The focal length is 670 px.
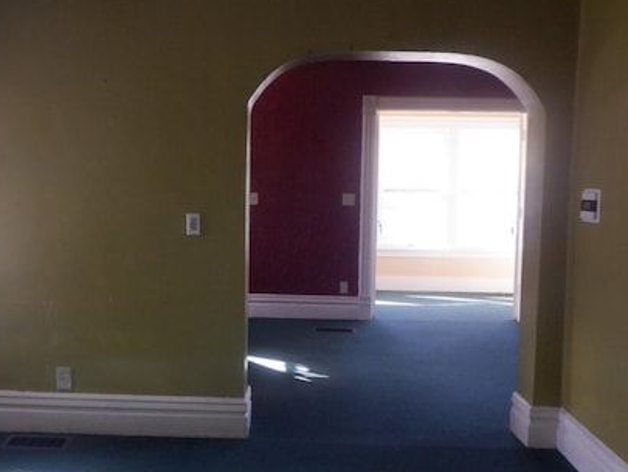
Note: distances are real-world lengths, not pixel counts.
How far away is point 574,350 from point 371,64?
4.03m

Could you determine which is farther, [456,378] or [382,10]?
[456,378]

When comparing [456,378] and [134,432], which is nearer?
[134,432]

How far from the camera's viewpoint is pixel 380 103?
268 inches

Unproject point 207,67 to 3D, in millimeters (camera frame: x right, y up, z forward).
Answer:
(-543, 850, 3366)

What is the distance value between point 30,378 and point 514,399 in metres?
2.62

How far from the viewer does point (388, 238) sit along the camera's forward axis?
902 cm

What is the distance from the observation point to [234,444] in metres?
3.42

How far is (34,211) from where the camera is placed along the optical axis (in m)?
3.38

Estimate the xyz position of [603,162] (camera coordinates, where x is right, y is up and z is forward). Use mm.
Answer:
(1300, 332, 3159)

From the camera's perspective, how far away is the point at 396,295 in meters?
8.45

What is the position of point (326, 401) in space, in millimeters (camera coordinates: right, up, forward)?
(72, -1024, 4182)

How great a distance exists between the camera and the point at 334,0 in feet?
11.1

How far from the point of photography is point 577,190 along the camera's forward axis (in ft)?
11.2

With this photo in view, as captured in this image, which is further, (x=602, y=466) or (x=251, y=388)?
(x=251, y=388)

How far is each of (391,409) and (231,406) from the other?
42.6 inches

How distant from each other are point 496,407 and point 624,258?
5.07 ft

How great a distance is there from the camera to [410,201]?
9.04 m

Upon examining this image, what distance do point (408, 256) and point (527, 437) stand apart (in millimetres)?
5405

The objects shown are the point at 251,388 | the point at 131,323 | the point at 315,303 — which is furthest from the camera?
the point at 315,303

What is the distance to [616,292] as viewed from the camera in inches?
119

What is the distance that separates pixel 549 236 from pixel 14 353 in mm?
2833

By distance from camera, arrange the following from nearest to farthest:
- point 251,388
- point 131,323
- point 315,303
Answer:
point 131,323
point 251,388
point 315,303
